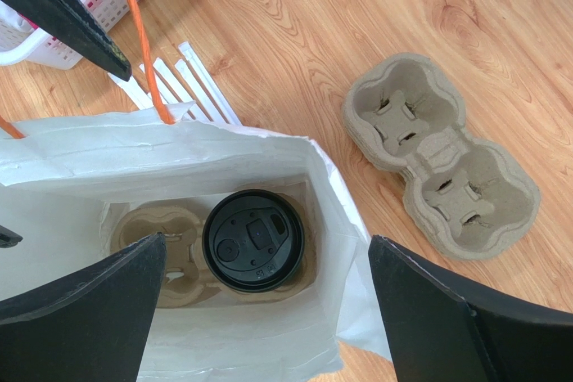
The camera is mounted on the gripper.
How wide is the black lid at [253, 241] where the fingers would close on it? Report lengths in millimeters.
87 mm

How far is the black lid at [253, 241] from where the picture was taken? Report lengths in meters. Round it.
0.30 m

